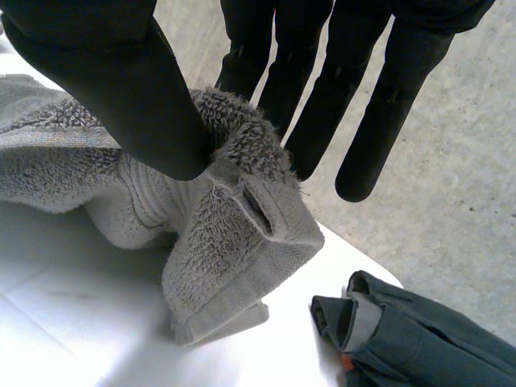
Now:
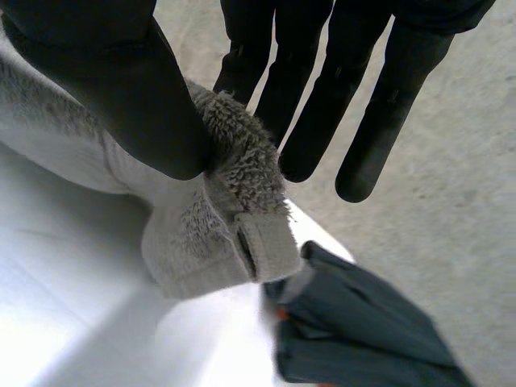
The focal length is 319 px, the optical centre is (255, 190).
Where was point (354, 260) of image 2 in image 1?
[403, 286]
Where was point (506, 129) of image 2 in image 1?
out of view
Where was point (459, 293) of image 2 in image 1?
out of view
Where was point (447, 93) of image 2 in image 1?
[486, 96]
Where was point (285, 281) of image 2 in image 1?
[351, 325]
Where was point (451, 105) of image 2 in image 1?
[492, 108]
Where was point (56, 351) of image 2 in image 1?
out of view
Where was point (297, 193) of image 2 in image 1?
[331, 218]
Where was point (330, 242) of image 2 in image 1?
[374, 268]
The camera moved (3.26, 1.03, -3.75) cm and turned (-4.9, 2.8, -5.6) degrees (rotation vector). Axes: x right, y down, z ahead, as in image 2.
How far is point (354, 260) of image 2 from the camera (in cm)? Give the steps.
In image 1: (403, 286)
Lens distortion: small
Corrected for the turn = (403, 286) rotated by (4.9, -2.8, 5.6) degrees = (373, 268)
Disparity in x = 373 − 354 = 19 px
Pixels from centre = 373 − 255 = 118 px
Depth = (focal length × move right − pixels from centre × move ahead) ÷ disparity = (319 × 3.26 − 118 × (-3.75)) ÷ 19 = (1039.94 − (-442.5)) ÷ 19 = 1482.44 ÷ 19 = 78.0 cm
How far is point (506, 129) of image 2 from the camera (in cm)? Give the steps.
In image 1: out of view, so can't triangulate
Depth ≈ 60.2 cm
